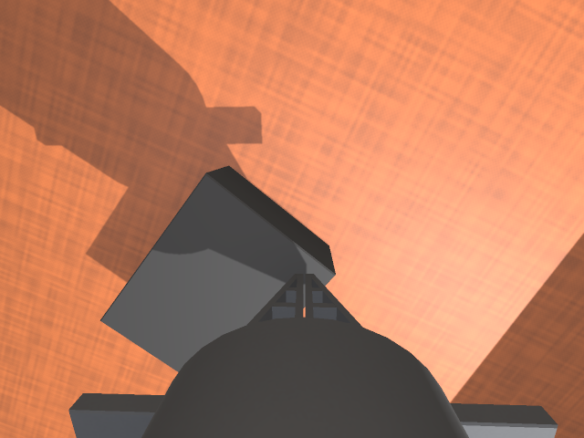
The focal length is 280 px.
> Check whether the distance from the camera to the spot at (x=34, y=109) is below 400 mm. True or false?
True.
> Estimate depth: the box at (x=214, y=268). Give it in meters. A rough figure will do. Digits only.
0.16
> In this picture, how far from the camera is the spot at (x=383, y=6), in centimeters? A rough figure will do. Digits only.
16
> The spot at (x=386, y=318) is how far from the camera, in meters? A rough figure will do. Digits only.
0.21
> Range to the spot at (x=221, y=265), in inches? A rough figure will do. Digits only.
6
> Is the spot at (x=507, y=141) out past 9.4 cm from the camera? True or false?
True.
